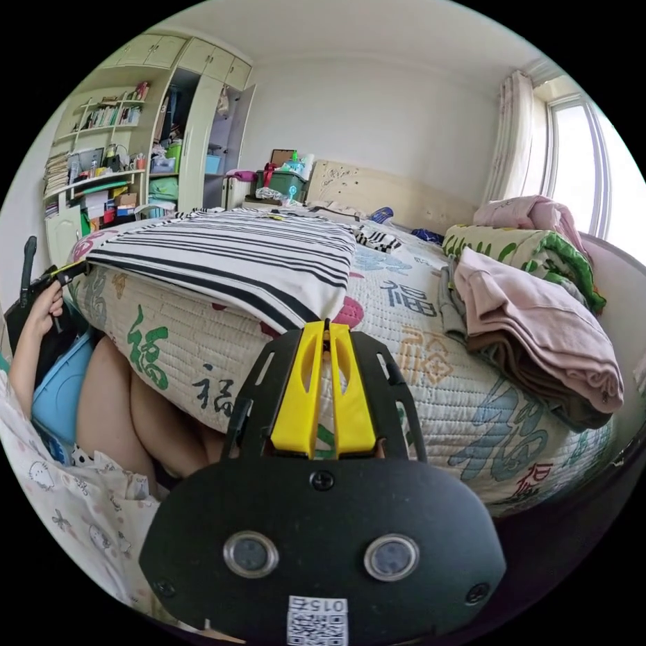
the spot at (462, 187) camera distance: 119.2 inches
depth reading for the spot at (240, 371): 14.5 inches
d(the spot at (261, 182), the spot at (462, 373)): 179.4 inches
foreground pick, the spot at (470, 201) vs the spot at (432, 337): the spot at (432, 337)
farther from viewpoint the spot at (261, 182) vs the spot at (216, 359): the spot at (261, 182)
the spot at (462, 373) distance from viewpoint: 14.1 inches
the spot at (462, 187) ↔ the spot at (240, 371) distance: 204.2 inches
